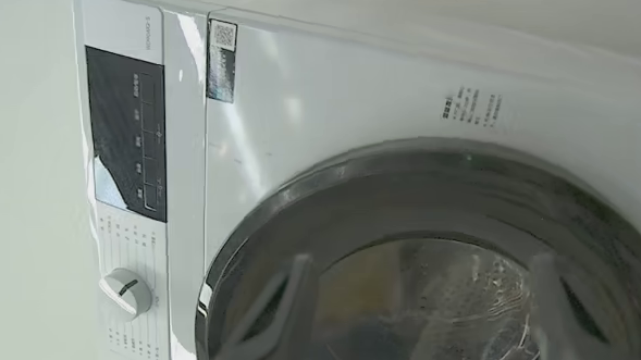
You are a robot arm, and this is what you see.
distance from camera to point (x=409, y=356): 23.6 in
more distant of point (x=483, y=143) / point (x=147, y=336): Point (x=147, y=336)
point (x=287, y=181) z-depth: 20.0 in
point (x=566, y=151) z-depth: 17.3 in
